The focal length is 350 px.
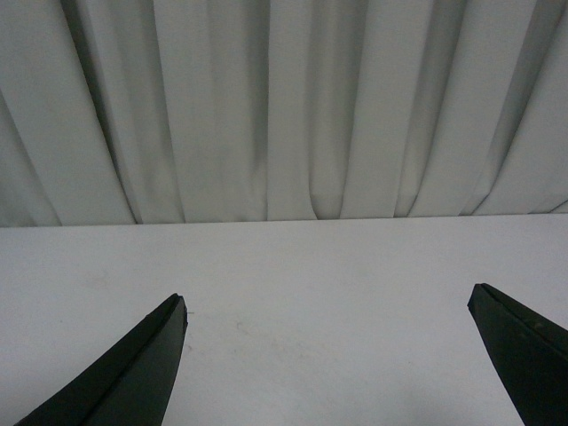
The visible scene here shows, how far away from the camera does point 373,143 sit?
0.525m

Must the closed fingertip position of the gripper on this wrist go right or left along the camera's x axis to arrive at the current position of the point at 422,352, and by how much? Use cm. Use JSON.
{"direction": "right", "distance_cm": 14.8}

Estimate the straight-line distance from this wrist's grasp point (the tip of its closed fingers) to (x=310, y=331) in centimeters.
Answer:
34.6

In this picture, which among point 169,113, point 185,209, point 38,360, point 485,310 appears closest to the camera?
point 485,310

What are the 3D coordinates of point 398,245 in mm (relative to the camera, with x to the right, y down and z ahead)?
(188, 46, 580)

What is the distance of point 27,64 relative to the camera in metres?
0.462

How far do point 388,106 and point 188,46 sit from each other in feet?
0.904

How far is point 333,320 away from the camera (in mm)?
440

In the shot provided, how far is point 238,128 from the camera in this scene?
0.516 metres

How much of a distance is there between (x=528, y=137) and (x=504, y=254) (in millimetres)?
183

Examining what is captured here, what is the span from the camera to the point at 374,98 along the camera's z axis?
1.579 feet

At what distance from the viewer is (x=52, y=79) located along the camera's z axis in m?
0.475

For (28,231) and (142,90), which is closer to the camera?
(142,90)

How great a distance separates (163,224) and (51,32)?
327 millimetres

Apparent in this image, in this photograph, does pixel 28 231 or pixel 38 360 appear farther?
pixel 28 231

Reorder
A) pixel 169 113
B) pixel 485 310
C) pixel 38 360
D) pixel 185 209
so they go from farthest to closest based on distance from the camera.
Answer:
pixel 185 209 > pixel 169 113 > pixel 38 360 > pixel 485 310

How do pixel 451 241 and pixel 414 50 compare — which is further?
pixel 451 241

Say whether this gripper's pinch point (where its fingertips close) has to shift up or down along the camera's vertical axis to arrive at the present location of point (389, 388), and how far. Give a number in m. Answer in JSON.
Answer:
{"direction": "down", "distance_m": 0.153}

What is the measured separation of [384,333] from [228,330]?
0.188 meters

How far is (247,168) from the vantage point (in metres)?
0.560

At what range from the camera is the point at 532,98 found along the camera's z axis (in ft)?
1.627

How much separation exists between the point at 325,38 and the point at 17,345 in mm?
533

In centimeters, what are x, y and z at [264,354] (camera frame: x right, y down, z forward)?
(-2.3, 15.5, 39.7)

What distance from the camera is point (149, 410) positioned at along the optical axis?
0.269 ft

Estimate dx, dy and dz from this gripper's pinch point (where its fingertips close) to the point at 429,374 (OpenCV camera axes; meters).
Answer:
(0.147, 0.144, 0.273)

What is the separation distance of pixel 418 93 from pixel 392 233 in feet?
0.763

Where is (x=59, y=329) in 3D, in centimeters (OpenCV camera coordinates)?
(-28.0, 14.0, 43.4)
